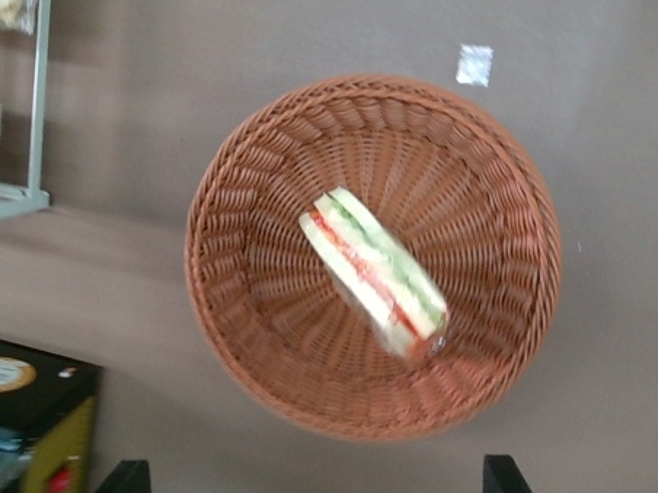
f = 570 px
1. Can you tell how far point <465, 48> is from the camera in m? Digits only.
0.454
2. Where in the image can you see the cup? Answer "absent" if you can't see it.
absent
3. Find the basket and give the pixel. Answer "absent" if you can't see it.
<242, 336>
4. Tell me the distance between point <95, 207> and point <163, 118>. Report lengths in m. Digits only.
0.103
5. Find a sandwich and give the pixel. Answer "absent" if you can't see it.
<377, 274>
